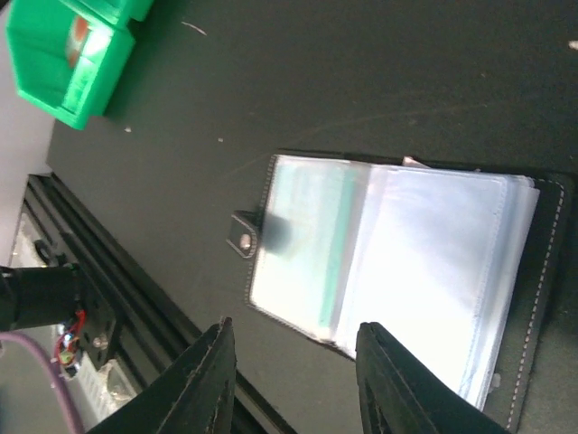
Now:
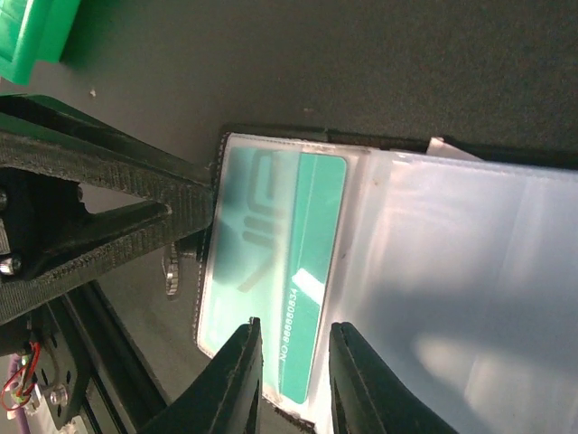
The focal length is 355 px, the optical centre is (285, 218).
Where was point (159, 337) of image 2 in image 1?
[175, 273]
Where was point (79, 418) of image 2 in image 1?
[114, 360]
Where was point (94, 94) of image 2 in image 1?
[129, 130]
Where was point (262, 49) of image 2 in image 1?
[230, 88]
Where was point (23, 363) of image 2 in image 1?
[69, 336]
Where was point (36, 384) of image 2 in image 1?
[80, 348]
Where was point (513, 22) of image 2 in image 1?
[328, 62]
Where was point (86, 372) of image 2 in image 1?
[121, 320]
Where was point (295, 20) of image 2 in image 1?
[246, 71]
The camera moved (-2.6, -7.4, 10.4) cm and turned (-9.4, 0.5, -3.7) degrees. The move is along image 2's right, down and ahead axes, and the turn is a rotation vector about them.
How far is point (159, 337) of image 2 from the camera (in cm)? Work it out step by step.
Same point in image 1: (175, 273)
Lens distortion: small
With the camera's turn undone = (175, 273) rotated by (9.4, -0.5, 3.7) degrees = (171, 207)
Shift in y = 207 − 337 = -130 px
Pixels from centre = 207 − 218 = -11 px
Depth = (focal length × move down − pixels from centre × move ahead) / shift = (355 × (-7.4) − (-11) × 10.4) / (-130) = (-2627 − (-114.4)) / (-130) = -2512.6 / (-130) = 19.3 cm
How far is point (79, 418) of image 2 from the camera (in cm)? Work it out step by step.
Same point in image 1: (114, 360)
Lens distortion: small
With the camera's turn undone = (114, 360) rotated by (9.4, -0.5, 3.7) degrees = (112, 286)
Shift in y = 286 − 418 = -132 px
Pixels from centre = 286 − 218 = 68 px
Depth = (focal length × move down − pixels from centre × move ahead) / shift = (355 × (-7.4) − 68 × 10.4) / (-132) = (-2627 − 707.2) / (-132) = -3334.2 / (-132) = 25.3 cm
